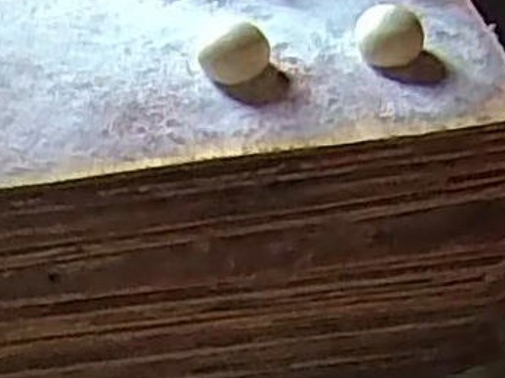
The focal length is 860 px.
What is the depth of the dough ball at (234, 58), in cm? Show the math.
Opposite edges: (197, 54), (271, 54)
Real size ≈ 3.6 cm
Size in the image = 271 - 197 = 74 px
Depth = focal length · real size / size in the image = 860 · 3.6 / 74 = 41.8 cm
